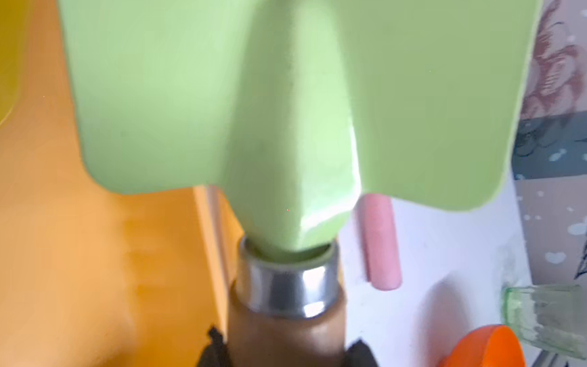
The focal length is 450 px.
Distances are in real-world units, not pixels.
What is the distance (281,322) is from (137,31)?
46 millimetres

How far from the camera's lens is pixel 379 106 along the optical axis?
6.7 cm

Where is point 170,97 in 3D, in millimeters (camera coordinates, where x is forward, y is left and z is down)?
(66, 18, -12)

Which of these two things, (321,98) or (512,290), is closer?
(321,98)

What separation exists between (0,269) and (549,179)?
716 millimetres

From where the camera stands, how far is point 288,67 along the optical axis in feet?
0.202

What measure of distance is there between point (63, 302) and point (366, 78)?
19.9 centimetres

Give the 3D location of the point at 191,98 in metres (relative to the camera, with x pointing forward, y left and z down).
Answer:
(0.066, 0.015, -0.012)

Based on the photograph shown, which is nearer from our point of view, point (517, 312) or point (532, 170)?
point (517, 312)

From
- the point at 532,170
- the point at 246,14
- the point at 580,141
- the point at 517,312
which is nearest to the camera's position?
the point at 246,14

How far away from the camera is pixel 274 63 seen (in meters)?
0.062

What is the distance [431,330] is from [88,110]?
1.443 ft

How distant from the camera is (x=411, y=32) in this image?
61 mm

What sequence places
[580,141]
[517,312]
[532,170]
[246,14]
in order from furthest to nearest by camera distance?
[532,170], [580,141], [517,312], [246,14]

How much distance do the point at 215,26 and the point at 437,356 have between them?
45.4 cm

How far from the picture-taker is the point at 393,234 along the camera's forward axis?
0.373 meters

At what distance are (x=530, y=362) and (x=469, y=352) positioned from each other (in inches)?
10.86

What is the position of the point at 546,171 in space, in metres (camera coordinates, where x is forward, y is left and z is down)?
(0.701, -0.381, -0.021)

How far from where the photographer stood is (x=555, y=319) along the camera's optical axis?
0.550 metres

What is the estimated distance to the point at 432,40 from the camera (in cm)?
6.1

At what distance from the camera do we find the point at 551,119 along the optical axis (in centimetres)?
67.9

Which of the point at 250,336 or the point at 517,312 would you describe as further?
the point at 517,312

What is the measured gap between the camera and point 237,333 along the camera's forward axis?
3.05 inches
